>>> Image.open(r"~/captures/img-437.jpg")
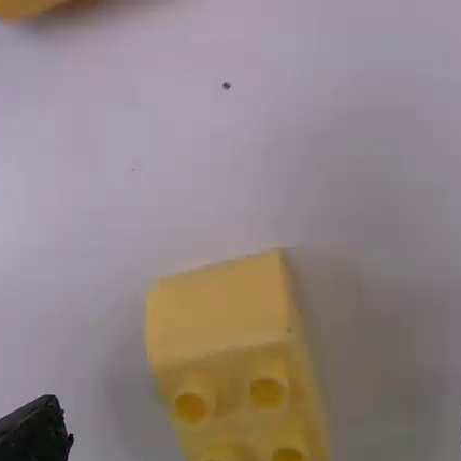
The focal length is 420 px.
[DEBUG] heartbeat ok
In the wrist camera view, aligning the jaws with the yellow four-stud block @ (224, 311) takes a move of 0.9 cm to the left and 2.5 cm up.
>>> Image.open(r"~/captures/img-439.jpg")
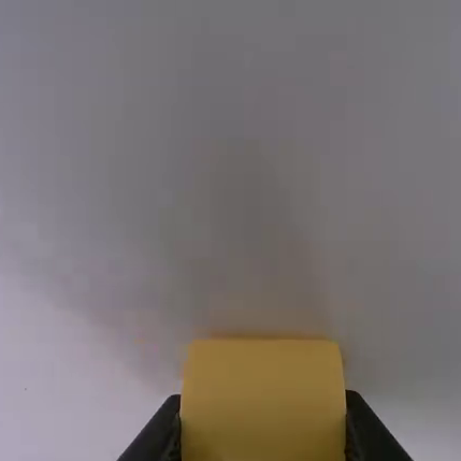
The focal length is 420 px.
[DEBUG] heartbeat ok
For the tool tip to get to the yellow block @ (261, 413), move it 0.1 cm to the left, 1.0 cm up and 0.9 cm back.
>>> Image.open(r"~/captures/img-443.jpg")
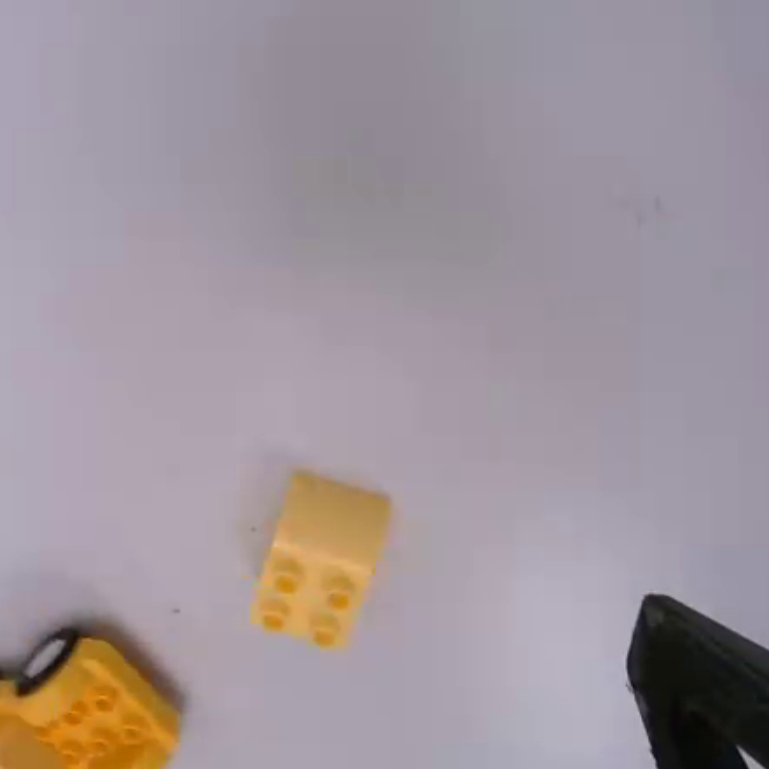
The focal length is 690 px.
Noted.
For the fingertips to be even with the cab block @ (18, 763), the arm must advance 8.8 cm.
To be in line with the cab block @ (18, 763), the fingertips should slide 9.9 cm to the left.
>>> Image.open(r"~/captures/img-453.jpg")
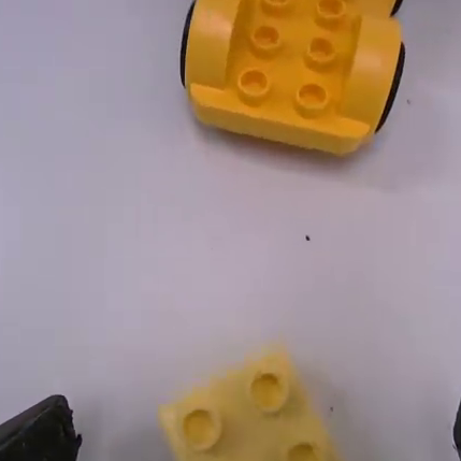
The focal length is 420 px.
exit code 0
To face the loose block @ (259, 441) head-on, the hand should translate 0.1 cm to the left and 0.3 cm down.
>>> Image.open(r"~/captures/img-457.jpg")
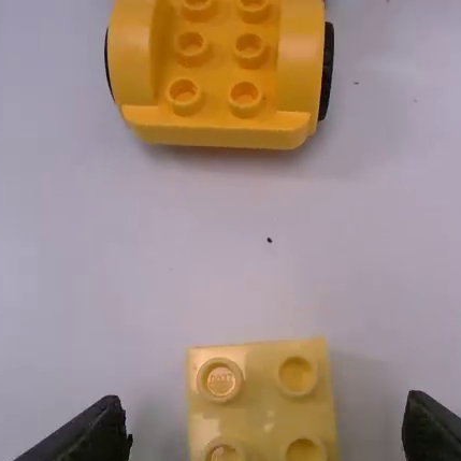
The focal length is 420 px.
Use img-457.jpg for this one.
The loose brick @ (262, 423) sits 0.7 cm from the gripper's fingertips.
